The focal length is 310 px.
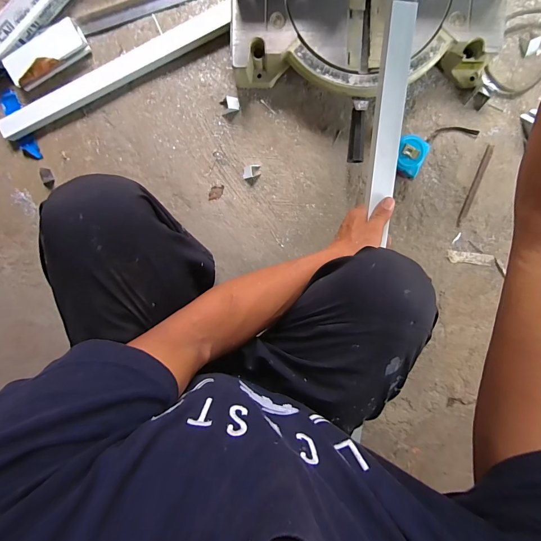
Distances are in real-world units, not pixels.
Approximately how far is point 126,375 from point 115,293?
4.26 inches

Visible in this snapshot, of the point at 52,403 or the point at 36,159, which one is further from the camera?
the point at 36,159

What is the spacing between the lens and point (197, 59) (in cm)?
61.9

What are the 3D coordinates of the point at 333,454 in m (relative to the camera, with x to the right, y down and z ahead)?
(0.050, 0.146, 0.250)

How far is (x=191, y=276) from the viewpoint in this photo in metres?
0.398

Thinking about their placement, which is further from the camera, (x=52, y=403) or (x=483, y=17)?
(x=483, y=17)

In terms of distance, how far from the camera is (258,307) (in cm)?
38.0

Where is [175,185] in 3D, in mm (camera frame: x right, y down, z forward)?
(-197, -177, 656)

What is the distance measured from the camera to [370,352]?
32.2 centimetres

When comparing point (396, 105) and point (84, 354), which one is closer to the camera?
point (84, 354)

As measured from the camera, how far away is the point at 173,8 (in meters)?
0.608

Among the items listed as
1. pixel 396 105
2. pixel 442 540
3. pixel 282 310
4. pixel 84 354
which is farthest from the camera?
pixel 396 105

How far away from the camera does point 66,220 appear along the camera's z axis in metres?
0.294

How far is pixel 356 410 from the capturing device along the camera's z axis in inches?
14.53

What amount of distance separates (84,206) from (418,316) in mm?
337

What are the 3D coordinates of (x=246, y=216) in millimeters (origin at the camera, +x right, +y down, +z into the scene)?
(-50, -114, 662)

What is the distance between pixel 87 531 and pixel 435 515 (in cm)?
19.6

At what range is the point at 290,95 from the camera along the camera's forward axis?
24.49 inches

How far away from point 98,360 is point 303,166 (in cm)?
52.5

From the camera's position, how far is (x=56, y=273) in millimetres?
332

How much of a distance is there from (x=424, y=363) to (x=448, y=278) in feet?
0.637

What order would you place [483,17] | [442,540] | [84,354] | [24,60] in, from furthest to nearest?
[24,60] > [483,17] > [84,354] > [442,540]

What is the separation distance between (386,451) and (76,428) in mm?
739
